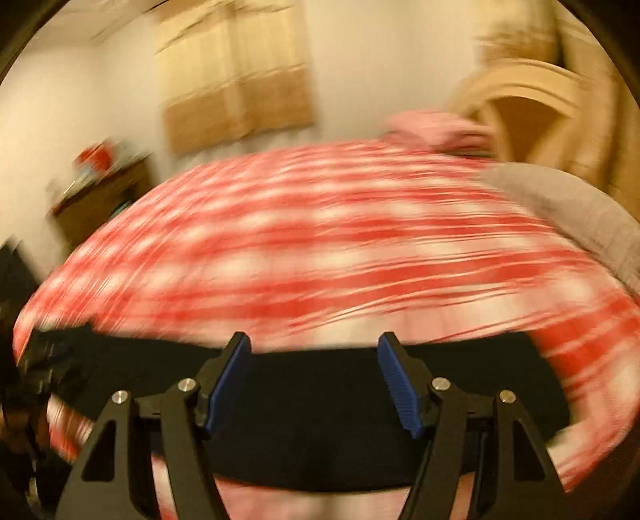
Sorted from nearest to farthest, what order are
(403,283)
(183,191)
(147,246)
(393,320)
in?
(393,320)
(403,283)
(147,246)
(183,191)

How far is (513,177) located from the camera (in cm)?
49.3

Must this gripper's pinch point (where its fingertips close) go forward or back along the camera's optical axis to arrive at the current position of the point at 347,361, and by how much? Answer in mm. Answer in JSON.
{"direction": "forward", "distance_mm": 71}

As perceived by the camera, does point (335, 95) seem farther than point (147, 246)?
Yes

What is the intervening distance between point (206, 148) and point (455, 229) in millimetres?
2449

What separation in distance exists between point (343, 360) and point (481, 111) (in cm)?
144.5

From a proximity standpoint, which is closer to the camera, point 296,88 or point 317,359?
point 317,359

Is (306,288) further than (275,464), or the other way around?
(306,288)

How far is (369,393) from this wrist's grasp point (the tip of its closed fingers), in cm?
8.4

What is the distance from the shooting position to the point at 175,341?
27.2cm

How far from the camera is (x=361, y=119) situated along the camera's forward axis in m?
1.895

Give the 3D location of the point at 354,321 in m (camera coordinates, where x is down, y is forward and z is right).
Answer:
(0.049, 0.247, 0.043)

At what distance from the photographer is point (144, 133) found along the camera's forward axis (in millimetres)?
1885

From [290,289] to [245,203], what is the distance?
0.400 m

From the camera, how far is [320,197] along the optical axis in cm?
58.7

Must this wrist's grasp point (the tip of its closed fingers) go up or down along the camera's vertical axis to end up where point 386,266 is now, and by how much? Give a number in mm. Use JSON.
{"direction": "up", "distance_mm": 47}

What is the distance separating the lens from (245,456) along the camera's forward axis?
6.06 inches

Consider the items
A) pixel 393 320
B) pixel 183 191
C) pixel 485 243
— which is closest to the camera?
pixel 393 320

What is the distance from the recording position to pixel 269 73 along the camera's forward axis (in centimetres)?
159.9

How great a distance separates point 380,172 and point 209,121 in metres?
1.990

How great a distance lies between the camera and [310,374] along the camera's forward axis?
20.1 centimetres

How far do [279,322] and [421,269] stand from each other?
0.654ft

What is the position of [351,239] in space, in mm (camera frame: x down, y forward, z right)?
(-60, 415, 67)

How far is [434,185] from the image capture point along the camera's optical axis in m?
0.593

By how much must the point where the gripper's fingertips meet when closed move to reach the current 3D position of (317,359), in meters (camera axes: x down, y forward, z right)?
(0.040, 0.082, 0.003)

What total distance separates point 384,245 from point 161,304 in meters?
0.376

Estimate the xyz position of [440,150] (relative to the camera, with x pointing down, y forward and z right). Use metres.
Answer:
(-0.538, 0.864, 0.557)
